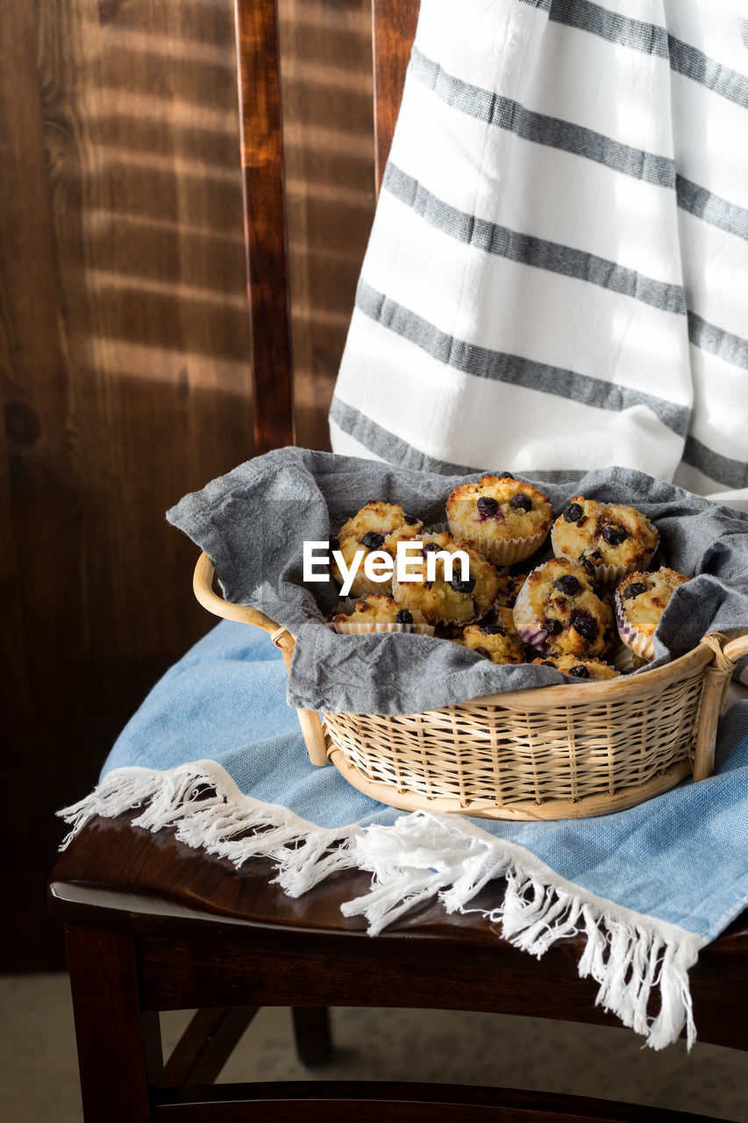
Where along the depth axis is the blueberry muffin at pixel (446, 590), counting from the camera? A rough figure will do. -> approx. 35 inches
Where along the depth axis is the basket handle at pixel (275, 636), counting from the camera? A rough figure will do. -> approx. 33 inches
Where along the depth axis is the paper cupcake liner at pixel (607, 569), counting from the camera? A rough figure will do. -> approx. 36 inches
